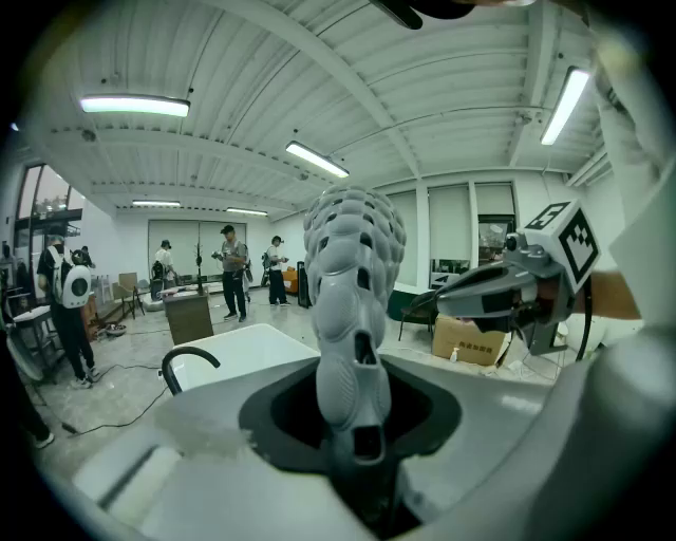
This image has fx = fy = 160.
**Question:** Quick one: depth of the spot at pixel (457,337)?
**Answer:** Roughly 137.1 centimetres

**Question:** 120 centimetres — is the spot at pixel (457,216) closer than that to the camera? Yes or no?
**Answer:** No

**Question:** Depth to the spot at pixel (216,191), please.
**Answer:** Roughly 299.2 centimetres

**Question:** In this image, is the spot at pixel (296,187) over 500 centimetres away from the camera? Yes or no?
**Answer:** No

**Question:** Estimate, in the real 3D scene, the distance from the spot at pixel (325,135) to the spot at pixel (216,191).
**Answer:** Roughly 304.9 centimetres

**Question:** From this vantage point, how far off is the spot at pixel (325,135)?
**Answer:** Roughly 182.5 centimetres

